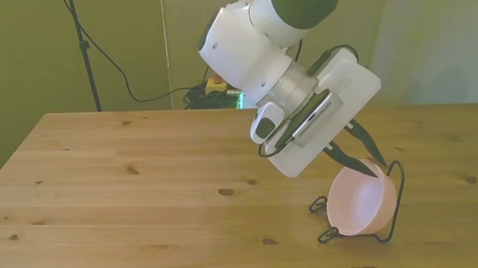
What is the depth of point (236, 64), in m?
0.519
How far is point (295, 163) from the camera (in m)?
0.573
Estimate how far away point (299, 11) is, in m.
0.490
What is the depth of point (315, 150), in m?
0.563
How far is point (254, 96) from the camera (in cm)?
54.3
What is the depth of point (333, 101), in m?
0.542
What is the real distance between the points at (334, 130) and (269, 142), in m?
0.097
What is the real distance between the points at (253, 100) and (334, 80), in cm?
12.0
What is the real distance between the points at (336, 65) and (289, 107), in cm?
9.0
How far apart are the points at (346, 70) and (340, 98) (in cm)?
4.1
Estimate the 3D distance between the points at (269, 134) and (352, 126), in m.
0.125
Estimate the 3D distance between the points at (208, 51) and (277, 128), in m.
0.154
